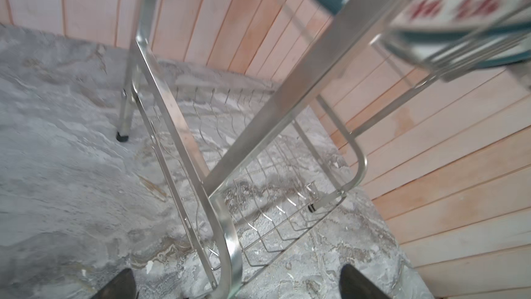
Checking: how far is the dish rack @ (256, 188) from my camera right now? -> Approx. 38.2 cm
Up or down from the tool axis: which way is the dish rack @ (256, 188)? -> Down
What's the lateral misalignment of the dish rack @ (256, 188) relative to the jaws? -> 3.4 cm to the right
